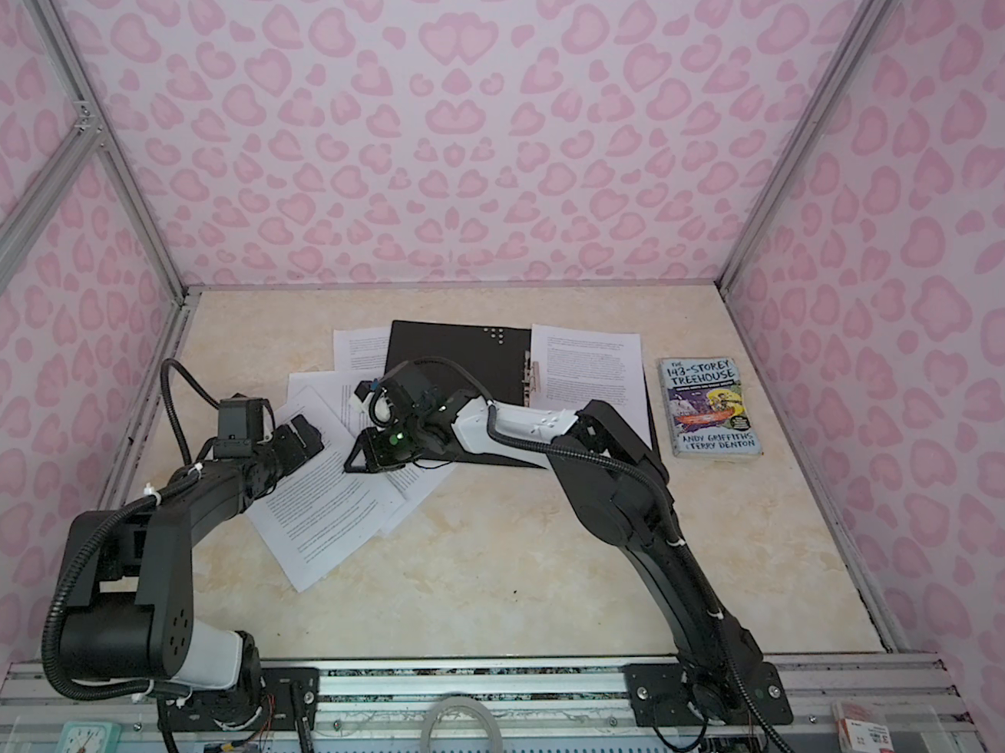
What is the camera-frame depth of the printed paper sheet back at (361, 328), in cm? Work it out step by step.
True size ≈ 11.3 cm
Edges: (333, 328), (389, 327)
Size in the image = sqrt((389 - 333)^2 + (328 - 327)^2) = 56 px
Focal length ≈ 570 px
Distance = focal length * true size / size in the image = 570 * 11.3 / 56 = 115.0 cm
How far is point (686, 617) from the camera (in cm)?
62.8
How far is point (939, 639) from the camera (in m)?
0.783
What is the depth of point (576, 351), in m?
1.125
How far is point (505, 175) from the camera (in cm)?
107.0
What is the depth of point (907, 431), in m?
0.835
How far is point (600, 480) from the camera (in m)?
0.582
